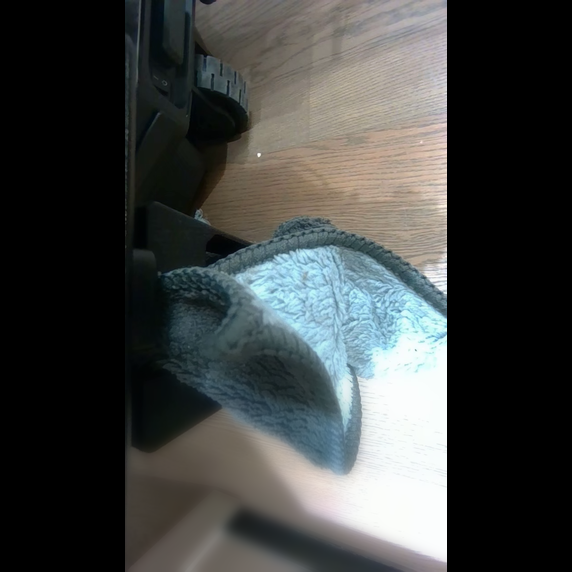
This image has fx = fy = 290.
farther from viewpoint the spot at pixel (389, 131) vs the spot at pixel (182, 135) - the spot at pixel (389, 131)
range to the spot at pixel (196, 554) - 40 cm
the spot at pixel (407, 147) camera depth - 42 cm
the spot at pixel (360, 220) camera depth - 44 cm
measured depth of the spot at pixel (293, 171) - 49 cm
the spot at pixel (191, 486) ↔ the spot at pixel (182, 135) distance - 62 cm
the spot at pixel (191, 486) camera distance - 56 cm
